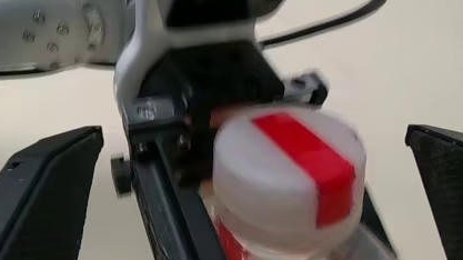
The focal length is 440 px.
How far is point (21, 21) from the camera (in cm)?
20.9
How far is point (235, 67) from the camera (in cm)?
15.8
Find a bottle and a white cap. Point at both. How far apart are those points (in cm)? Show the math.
Bottle: at (262, 215), depth ≈ 9.4 cm
White cap: at (289, 163), depth ≈ 9.6 cm
Gap in the image plane ≈ 1.2 cm
Depth gap = 9.6 - 9.4 = 0.2 cm
Distance = √(gap in the image plane² + depth gap²) = √(1.2² + 0.2²) = 1.2 cm
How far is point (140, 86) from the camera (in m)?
0.176
